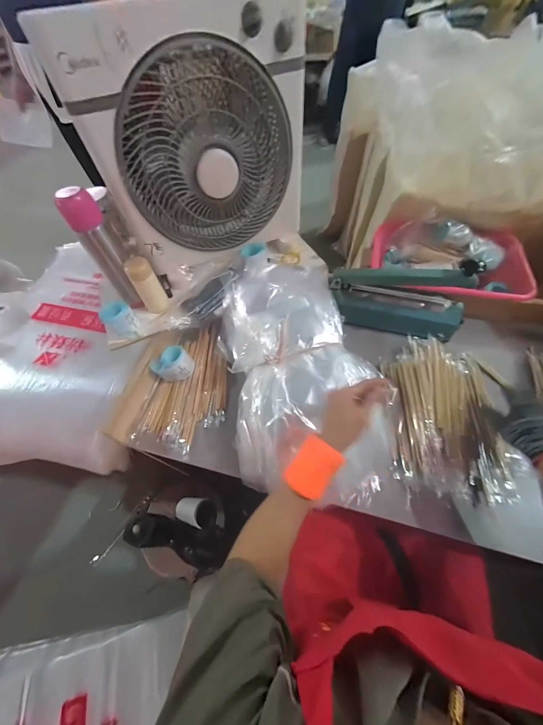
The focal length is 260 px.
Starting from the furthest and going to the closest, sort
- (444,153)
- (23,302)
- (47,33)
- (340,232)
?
(340,232) > (23,302) > (444,153) > (47,33)

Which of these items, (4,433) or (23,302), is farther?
(23,302)

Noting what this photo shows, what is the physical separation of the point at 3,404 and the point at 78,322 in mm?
271

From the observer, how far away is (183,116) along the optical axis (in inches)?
17.21

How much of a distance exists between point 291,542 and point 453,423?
34.3 centimetres

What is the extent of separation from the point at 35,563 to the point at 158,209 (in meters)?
1.117

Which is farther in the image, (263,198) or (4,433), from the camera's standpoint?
(4,433)

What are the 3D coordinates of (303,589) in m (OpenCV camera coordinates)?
(0.053, 0.371, 0.432)

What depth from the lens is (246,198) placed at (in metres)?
0.569

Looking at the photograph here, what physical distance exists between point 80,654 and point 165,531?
440 millimetres

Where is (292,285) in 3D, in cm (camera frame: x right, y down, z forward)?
(4.9, -17.8, 61.3)

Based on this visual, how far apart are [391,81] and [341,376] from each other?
720mm

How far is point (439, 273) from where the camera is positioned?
534mm

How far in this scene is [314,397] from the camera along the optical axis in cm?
47.5

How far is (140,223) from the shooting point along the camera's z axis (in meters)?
0.537

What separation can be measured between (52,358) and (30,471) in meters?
0.747

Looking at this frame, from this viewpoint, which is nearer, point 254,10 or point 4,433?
point 254,10

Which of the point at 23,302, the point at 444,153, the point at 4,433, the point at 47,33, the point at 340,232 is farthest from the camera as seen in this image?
the point at 340,232

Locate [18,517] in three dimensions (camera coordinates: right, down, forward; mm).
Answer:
(-1041, 638, 1087)

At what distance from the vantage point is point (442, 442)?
46.1 cm

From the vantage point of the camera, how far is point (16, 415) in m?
0.661

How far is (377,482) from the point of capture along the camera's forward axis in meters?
0.472

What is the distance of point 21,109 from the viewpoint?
104.5cm
